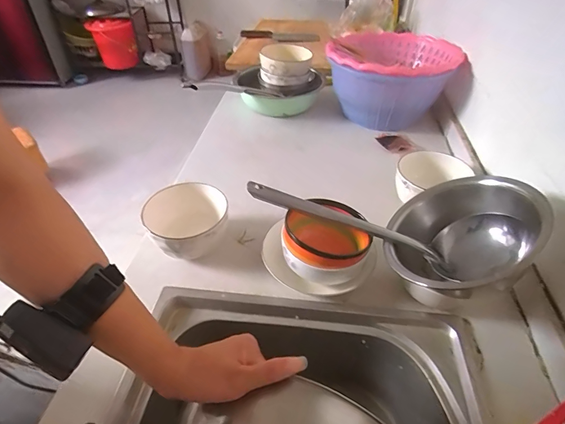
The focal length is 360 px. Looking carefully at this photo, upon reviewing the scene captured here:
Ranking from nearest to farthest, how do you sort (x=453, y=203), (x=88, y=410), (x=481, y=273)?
(x=88, y=410), (x=481, y=273), (x=453, y=203)

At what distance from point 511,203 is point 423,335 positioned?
0.21 m

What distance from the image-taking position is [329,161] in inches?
33.28

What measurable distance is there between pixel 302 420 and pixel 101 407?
251mm

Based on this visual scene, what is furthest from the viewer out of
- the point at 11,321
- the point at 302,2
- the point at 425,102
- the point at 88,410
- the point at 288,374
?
the point at 302,2

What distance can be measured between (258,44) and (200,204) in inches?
35.71

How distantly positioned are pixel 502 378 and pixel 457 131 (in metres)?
0.53

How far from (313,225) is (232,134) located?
15.70 inches

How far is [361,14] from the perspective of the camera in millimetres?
1216

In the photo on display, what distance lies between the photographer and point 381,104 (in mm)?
826

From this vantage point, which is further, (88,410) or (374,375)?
(374,375)

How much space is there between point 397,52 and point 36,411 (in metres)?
1.05

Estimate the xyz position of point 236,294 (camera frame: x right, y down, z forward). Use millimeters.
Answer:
(-67, 119, 528)

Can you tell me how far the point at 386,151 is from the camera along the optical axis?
814 mm

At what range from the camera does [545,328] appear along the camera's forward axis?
46.5 centimetres

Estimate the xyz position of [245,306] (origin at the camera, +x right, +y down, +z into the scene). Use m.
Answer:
(-0.052, 0.133, 0.516)

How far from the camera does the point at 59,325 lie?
300 mm

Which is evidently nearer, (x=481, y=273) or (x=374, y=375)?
(x=481, y=273)

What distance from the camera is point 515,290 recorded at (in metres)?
0.52

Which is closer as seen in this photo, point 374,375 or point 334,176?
point 374,375

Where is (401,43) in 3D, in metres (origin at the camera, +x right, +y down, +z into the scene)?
(0.315, -0.445, 0.957)

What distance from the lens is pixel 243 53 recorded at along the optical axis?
48.53 inches

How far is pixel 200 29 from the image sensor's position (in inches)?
103.07
